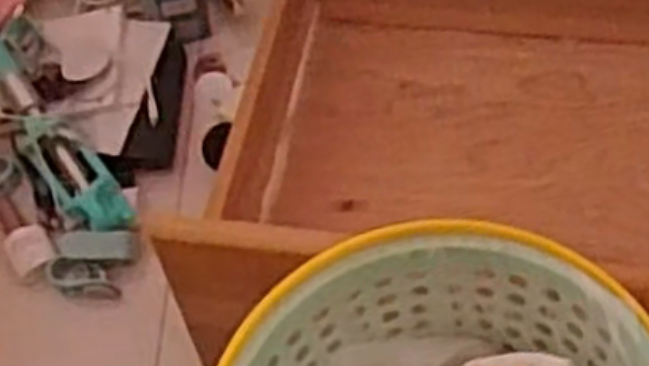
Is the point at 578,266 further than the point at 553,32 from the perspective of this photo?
No

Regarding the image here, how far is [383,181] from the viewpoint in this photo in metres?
0.807

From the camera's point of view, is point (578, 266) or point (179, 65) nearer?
point (578, 266)

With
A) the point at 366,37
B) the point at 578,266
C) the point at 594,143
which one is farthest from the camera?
the point at 366,37

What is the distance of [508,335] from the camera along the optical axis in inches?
22.83

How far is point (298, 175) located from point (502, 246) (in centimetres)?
31.9

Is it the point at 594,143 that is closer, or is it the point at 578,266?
the point at 578,266

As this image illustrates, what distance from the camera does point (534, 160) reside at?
80.1cm

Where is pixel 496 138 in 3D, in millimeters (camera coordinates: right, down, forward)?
(130, -34, 820)

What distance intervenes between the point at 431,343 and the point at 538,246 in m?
0.112

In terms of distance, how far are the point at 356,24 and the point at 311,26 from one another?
3.7 centimetres

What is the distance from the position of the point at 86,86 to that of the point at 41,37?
6.8cm

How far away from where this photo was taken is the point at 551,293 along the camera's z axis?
535 mm

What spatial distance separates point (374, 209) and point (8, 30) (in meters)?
0.326

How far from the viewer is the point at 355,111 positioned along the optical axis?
854mm

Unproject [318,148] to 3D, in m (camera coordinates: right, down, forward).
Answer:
(-0.003, -0.026, 0.835)

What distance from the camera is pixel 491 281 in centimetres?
55.2

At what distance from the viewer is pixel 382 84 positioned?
866 millimetres

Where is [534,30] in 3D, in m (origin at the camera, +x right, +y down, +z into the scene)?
(0.167, -0.121, 0.861)

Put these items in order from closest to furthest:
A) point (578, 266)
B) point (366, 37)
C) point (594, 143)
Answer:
point (578, 266) → point (594, 143) → point (366, 37)

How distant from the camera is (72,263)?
809 mm

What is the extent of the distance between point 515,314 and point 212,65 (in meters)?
0.418

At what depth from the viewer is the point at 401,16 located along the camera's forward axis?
0.874 meters
